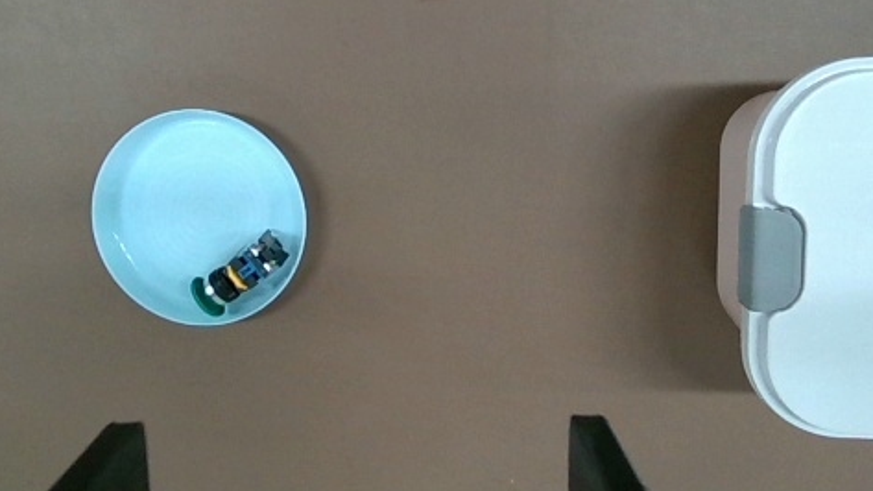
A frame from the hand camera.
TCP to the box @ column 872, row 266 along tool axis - 26 centimetres
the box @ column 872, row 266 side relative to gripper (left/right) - right
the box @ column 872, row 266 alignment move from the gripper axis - 29 centimetres to the right; 2 centimetres down
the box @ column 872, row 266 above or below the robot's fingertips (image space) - above
